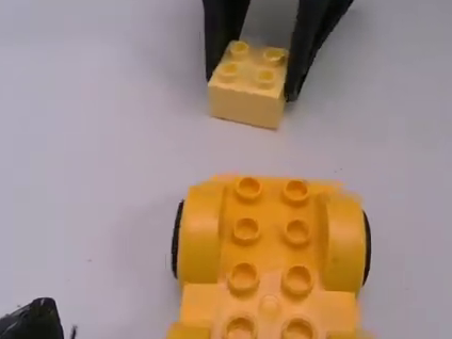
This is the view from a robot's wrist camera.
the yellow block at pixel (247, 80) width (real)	32 mm
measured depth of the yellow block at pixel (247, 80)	182 mm
